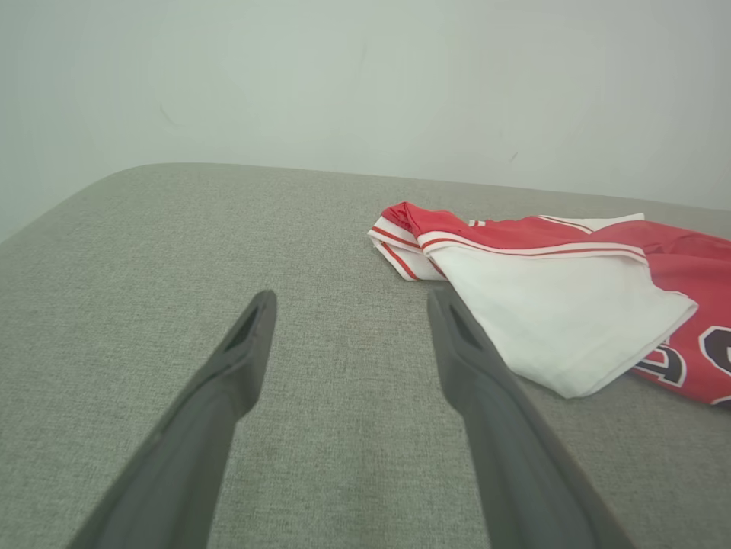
Query: Which one's nearer, the surface at (710, 483) or the surface at (141, 101)?
(A) the surface at (141, 101)
(B) the surface at (710, 483)
Result: (B)
Query: Which one's nearer, the surface at (159, 356) or the surface at (359, 512)?
(A) the surface at (359, 512)
(B) the surface at (159, 356)
Result: (A)
Query: Which one's nearer, the surface at (376, 329) or the surface at (553, 123)?
(A) the surface at (553, 123)
(B) the surface at (376, 329)
Result: (B)
Query: Let me check the distance from the surface at (359, 512) to the surface at (141, 101).
(A) 112.6 cm
(B) 179.8 cm
(C) 70.5 cm
Result: (C)
Query: So how far away from us is the surface at (660, 23) in this picture?
(A) 81.8 cm
(B) 54.8 cm
Result: (B)
